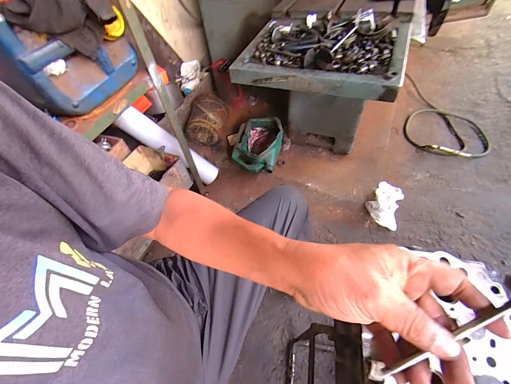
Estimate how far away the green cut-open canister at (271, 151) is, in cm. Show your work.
Edge pixels: (257, 118), (257, 172)
Real size ≈ 26.9 cm
Apparent size = 172 - 118 = 54 px
Focal length ≈ 230 px
Distance = focal length · real size / apparent size = 230 · 26.9 / 54 = 114.6 cm
